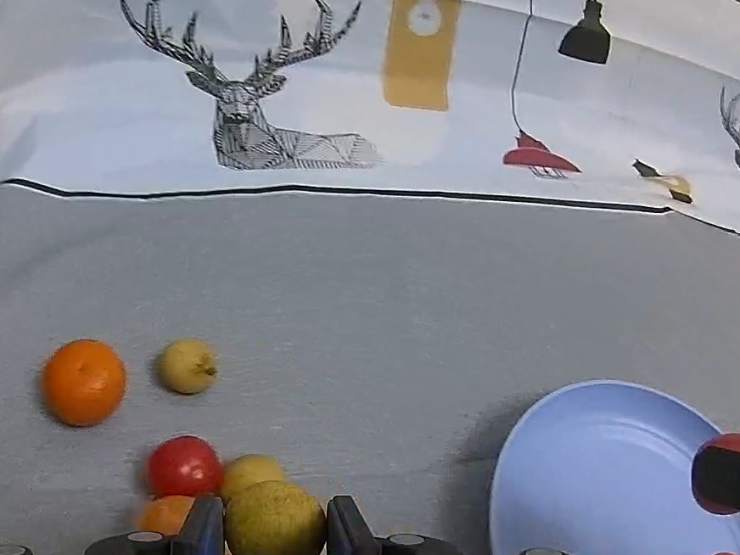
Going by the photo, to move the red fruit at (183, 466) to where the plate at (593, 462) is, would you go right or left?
right
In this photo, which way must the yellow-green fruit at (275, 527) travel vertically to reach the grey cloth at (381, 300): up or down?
up
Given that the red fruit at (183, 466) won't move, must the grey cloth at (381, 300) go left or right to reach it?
left
